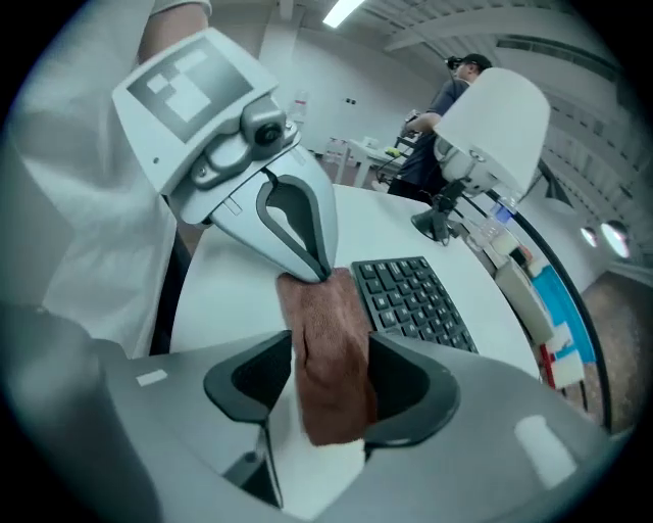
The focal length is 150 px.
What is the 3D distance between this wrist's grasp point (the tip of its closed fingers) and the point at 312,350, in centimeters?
1.8

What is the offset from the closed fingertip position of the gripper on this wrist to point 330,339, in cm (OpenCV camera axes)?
(0.9, 1.0, 0.5)

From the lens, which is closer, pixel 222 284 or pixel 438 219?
pixel 222 284

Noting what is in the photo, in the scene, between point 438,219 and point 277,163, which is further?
point 438,219

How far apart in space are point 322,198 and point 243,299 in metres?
0.12

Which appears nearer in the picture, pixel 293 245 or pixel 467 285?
pixel 293 245

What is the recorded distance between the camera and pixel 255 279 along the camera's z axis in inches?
6.04

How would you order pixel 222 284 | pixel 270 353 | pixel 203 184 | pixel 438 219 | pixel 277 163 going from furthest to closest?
1. pixel 438 219
2. pixel 222 284
3. pixel 277 163
4. pixel 203 184
5. pixel 270 353

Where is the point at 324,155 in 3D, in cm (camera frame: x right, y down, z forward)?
(-5.1, -215.4, 287.6)

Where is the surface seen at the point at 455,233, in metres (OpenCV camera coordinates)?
(0.358, -0.071, 0.355)

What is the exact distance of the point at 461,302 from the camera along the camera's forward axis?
203 millimetres

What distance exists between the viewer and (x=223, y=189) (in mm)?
101

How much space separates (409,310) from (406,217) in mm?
277

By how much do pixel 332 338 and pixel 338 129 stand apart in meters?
3.54

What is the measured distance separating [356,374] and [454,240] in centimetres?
43.3

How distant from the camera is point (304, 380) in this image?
98mm

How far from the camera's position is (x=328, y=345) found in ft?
0.36

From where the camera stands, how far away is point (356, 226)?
0.864ft

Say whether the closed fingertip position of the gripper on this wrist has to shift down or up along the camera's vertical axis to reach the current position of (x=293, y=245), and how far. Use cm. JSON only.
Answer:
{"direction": "up", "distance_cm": 6.4}

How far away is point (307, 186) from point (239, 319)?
133mm

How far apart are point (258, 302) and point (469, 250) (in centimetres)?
51.4

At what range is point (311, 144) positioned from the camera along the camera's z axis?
8.713 ft

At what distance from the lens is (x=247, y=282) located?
0.15 meters

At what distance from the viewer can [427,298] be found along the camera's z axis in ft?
0.54

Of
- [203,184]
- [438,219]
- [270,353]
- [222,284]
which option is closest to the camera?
[270,353]

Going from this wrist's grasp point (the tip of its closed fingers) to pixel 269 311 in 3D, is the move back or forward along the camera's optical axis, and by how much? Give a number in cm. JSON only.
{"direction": "forward", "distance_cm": 3.0}

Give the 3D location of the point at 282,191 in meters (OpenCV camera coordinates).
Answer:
(-0.041, -0.060, 0.129)
